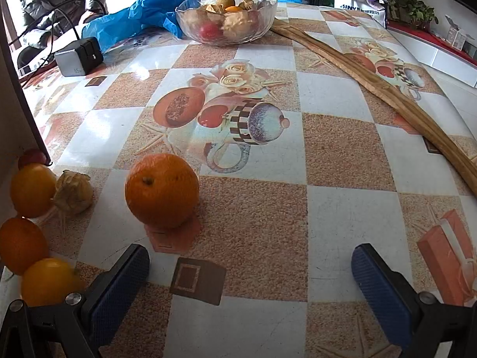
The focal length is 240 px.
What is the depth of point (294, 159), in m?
0.146
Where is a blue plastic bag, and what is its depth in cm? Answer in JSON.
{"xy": [154, 9], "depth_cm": 26.3}
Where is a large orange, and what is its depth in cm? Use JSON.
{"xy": [160, 184], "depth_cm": 10.3}
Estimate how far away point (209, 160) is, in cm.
14.6
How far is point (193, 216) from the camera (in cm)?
12.4
